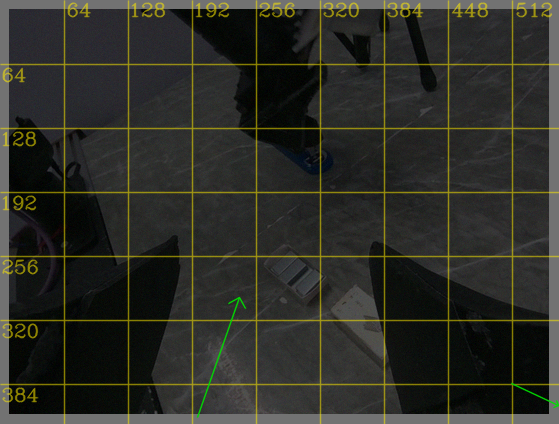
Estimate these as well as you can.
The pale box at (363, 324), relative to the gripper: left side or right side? right
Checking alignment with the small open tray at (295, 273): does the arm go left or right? right
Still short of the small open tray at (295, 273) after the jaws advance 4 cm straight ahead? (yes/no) yes
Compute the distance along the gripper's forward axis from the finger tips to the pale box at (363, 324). approx. 1.4 cm
